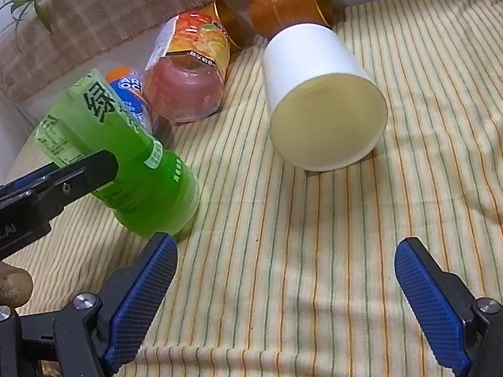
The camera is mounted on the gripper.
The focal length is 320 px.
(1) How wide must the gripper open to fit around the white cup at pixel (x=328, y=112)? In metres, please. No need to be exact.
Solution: 0.07m
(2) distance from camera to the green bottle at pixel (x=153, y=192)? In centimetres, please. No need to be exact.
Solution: 19cm
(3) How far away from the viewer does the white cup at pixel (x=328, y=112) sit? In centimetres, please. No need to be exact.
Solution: 19cm
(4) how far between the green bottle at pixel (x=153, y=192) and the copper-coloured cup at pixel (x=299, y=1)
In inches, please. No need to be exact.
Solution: 10in
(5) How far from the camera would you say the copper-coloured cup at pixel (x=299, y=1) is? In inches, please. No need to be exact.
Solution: 13in
